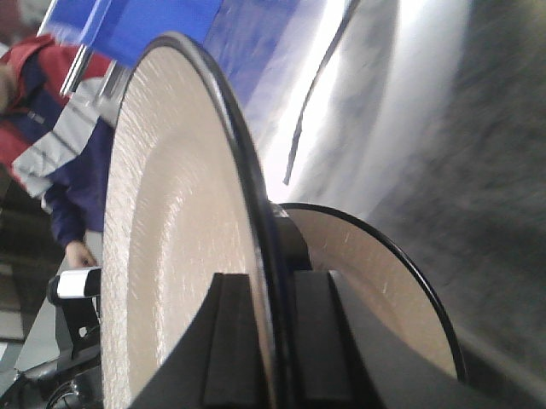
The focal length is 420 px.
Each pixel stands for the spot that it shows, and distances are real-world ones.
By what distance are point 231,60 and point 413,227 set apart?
425mm

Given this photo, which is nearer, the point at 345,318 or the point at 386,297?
the point at 345,318

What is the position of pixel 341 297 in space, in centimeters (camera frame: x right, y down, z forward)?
(1.5, 2.4, 9.6)

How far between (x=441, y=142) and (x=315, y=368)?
284 mm

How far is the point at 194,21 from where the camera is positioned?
0.719 meters

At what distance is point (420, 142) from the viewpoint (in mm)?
341

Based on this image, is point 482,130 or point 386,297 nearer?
point 386,297

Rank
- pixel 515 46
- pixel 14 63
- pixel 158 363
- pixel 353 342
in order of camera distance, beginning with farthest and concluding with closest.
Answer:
1. pixel 14 63
2. pixel 515 46
3. pixel 158 363
4. pixel 353 342

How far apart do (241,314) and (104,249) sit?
0.190 m

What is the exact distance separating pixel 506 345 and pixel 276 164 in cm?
27.9

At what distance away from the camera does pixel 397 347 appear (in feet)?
0.260

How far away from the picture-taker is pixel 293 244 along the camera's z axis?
0.155 meters

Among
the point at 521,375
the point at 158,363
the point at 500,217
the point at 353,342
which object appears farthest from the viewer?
the point at 500,217

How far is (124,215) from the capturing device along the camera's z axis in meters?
0.238

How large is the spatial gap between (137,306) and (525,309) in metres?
0.221

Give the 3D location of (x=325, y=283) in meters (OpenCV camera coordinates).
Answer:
(0.012, 0.022, 0.102)

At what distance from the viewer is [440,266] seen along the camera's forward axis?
29.6cm

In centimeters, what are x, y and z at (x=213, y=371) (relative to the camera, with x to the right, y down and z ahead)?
(-1.1, 3.2, 7.6)

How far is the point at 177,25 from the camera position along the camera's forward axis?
72.1 centimetres

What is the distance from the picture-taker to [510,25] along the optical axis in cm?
31.2

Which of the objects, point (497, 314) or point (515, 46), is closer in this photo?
point (497, 314)

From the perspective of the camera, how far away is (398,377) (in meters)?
0.070

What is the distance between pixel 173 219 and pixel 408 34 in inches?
11.83
